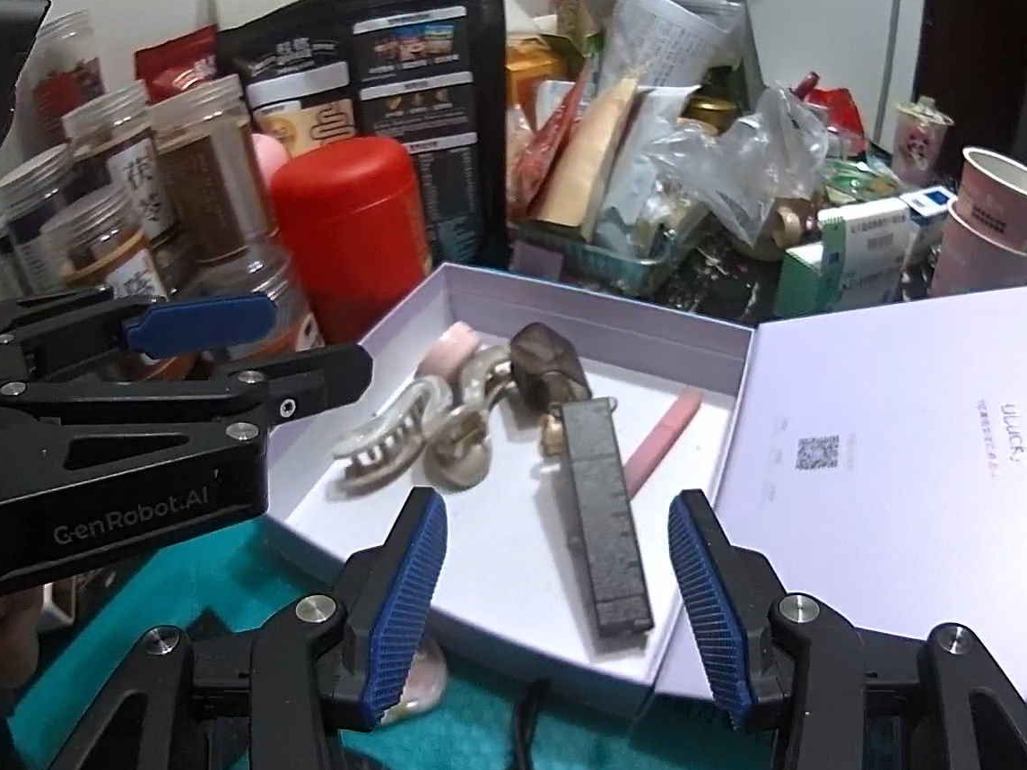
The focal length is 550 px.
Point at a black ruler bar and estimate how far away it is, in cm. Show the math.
Pixel: (605, 514)
Edge pixels: (578, 523), (632, 513)
Size in pixels = sqrt((632 - 578)^2 + (523 - 513)^2) = 55 px
Actual size: about 2.5 cm
Depth = focal length * actual size / size in pixels = 550 * 2.5 / 55 = 25.0 cm
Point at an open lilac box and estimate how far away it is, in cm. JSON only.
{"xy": [713, 331], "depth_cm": 32.9}
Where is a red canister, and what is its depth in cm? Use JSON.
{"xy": [354, 232], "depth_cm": 31.7}
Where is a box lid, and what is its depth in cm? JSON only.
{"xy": [973, 461], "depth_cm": 16.8}
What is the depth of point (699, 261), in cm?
50.5
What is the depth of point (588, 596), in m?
0.251
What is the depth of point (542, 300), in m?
0.371
